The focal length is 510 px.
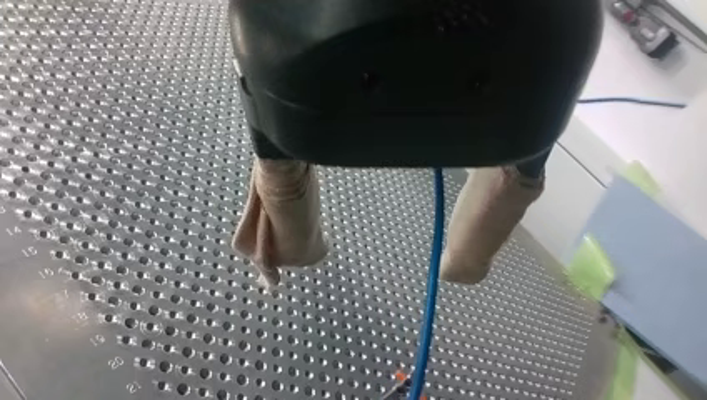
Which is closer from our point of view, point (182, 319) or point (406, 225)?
point (182, 319)

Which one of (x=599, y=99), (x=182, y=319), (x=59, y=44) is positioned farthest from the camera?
(x=599, y=99)

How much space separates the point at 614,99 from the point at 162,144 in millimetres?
1101

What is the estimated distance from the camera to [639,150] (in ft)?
3.995

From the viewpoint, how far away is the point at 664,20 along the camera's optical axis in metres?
1.130

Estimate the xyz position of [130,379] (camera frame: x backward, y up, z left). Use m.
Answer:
(-0.332, -0.107, 0.149)

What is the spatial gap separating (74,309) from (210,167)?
0.685 ft

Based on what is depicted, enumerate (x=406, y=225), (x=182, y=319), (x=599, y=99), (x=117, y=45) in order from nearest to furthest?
(x=182, y=319) < (x=117, y=45) < (x=406, y=225) < (x=599, y=99)

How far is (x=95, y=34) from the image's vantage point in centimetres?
54.9

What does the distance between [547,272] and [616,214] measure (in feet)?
1.161

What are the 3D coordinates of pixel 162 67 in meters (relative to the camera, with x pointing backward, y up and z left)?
(-0.578, 0.169, 0.223)

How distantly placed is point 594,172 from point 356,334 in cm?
96.6

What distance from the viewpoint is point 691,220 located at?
3.942ft

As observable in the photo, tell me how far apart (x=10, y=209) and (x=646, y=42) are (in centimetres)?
126.0

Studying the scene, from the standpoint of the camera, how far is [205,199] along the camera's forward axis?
1.573 ft

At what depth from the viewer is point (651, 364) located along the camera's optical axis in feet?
2.567

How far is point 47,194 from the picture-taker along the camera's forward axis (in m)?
0.389

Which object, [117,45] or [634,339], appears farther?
[634,339]

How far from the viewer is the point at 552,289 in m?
0.759

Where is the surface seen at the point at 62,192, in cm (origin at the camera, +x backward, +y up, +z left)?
(-39.8, 1.8, 23.2)

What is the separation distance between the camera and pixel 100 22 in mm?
567

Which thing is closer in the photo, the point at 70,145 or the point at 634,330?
the point at 70,145

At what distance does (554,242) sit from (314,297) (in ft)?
1.865
